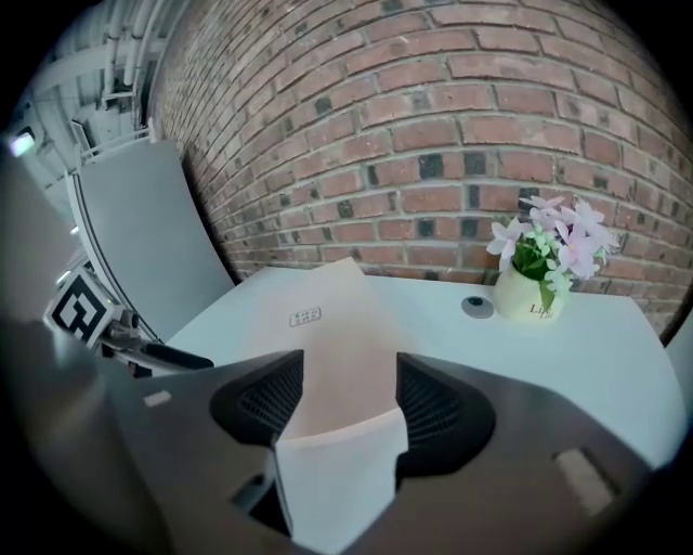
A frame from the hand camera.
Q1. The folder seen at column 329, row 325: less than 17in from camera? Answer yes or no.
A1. Yes

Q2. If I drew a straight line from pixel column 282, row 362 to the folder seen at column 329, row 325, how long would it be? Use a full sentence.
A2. From pixel column 282, row 362 to the folder seen at column 329, row 325 it is 5.5in.

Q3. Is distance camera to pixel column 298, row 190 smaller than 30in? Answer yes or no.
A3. Yes

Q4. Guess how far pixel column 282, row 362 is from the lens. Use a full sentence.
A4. Pixel column 282, row 362 sits 3.0in from the camera.

